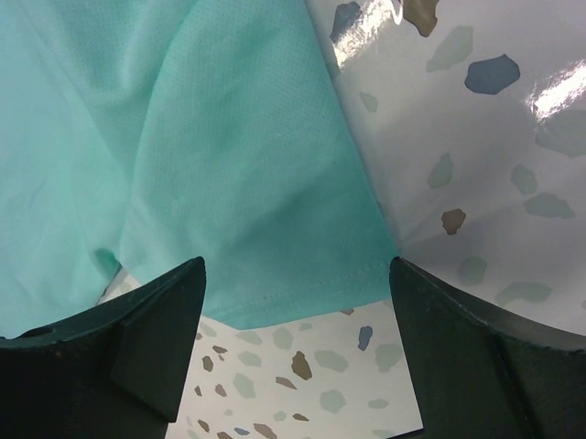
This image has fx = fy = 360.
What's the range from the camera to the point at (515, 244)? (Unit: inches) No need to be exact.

Approx. 5 inches

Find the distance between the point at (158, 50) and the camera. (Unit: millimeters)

Approx. 143 millimeters

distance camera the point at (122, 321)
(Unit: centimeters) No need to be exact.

Approx. 8 centimeters

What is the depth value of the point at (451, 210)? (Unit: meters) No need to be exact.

Approx. 0.14 meters

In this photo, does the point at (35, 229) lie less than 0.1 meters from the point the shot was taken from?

No

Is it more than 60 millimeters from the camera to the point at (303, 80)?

Yes

